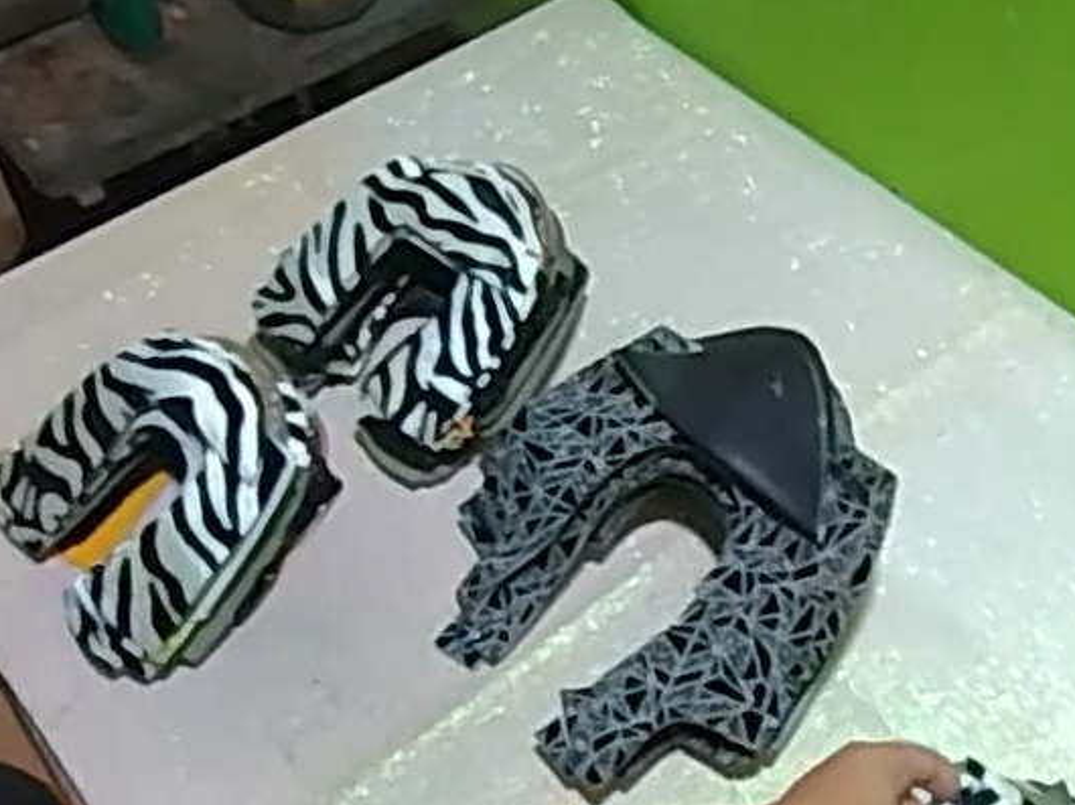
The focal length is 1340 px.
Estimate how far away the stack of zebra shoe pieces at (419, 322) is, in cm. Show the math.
Endpoints: (306, 393), (528, 176)
Physical size ≈ 17.9 cm
Size in pixels = √((528 − 306)² + (393 − 176)²) = 310 px
Distance = focal length × physical size ÷ size in pixels = 1340 × 17.9 ÷ 310 = 77.4 cm
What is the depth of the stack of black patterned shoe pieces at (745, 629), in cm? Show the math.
Endpoints: (631, 342), (631, 785)
Physical size ≈ 21.5 cm
Size in pixels = 785 − 342 = 443 px
Distance = focal length × physical size ÷ size in pixels = 1340 × 21.5 ÷ 443 = 65.0 cm
